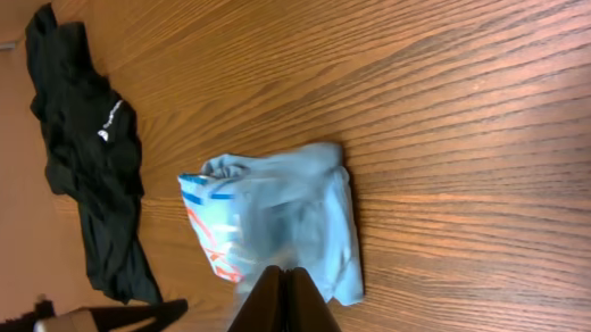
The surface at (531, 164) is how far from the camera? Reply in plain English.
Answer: Somewhere near 0.248 m.
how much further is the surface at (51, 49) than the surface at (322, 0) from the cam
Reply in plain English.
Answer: The surface at (51, 49) sits 0.314 m further back.
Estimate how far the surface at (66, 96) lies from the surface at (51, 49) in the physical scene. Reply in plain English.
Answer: Estimated: 0.097 m.
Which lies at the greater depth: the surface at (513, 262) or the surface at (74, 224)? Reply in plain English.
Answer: Looks like the surface at (74, 224).
